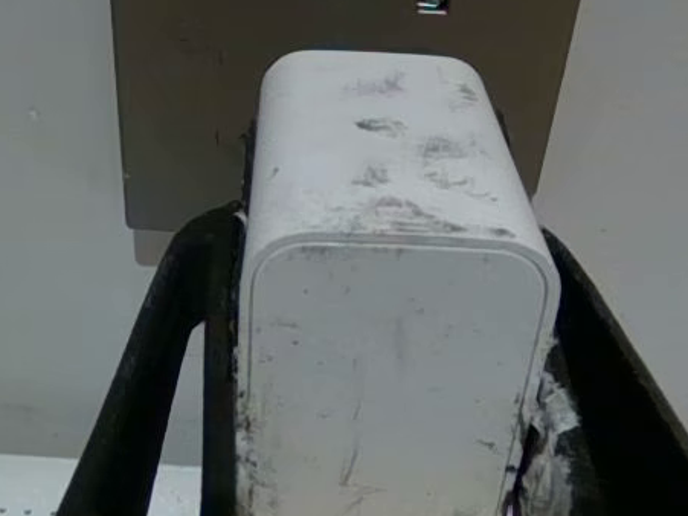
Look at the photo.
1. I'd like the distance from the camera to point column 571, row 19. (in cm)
17.9 centimeters
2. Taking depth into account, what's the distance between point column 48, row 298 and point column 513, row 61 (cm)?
11.6 centimeters
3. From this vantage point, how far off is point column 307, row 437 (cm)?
9.9 centimeters
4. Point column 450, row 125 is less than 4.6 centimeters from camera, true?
no
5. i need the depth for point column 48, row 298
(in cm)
22.6 centimeters
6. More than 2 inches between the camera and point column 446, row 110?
yes
